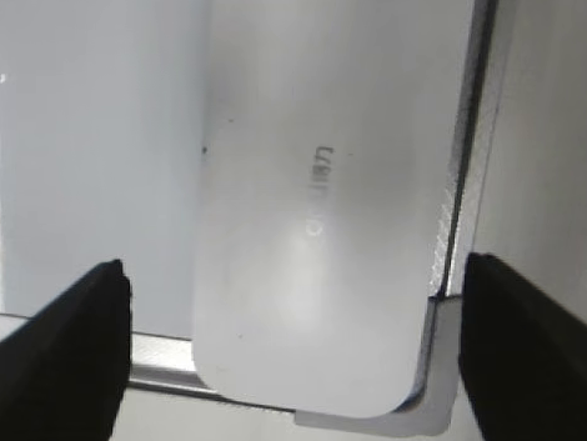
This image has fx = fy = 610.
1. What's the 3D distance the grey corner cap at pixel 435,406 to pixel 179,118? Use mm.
118mm
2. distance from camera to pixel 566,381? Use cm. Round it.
8cm
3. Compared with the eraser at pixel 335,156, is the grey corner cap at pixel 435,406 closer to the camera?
Nope
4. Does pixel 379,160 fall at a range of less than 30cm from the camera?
Yep
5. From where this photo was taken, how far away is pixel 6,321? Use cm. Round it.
21cm
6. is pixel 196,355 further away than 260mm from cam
Nope
